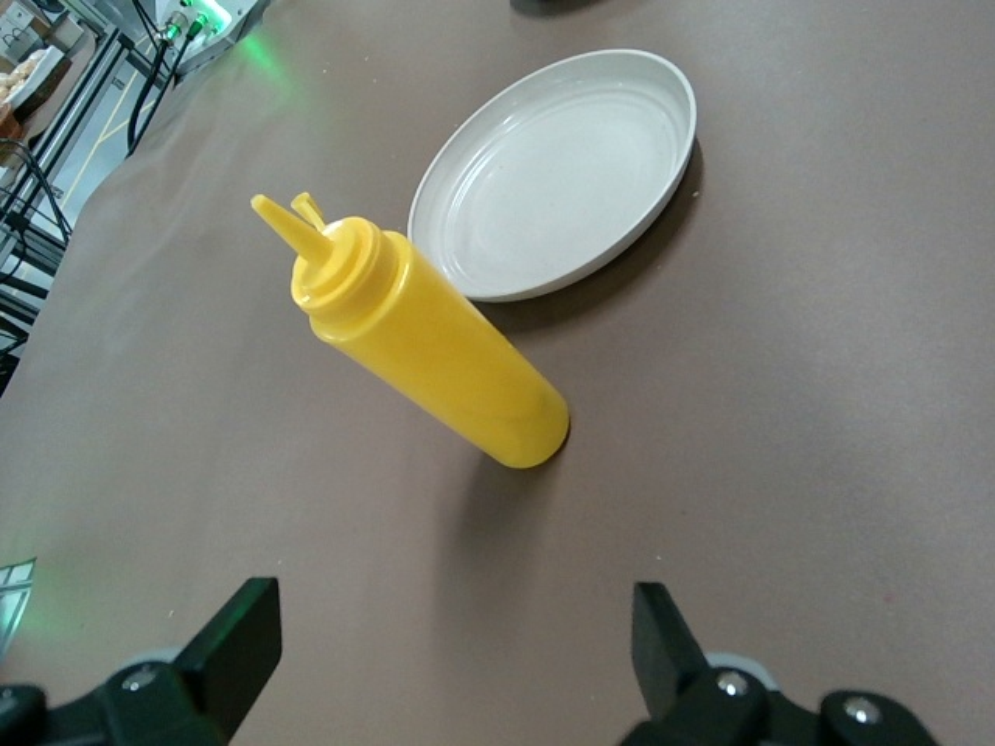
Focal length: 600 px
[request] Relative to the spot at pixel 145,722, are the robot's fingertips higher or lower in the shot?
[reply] higher
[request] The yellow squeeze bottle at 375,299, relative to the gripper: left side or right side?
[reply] left
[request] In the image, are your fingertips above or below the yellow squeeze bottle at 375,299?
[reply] below
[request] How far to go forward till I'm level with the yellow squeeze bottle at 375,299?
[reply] 5.0 cm
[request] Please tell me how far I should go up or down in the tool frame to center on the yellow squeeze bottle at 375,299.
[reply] up 8.1 cm
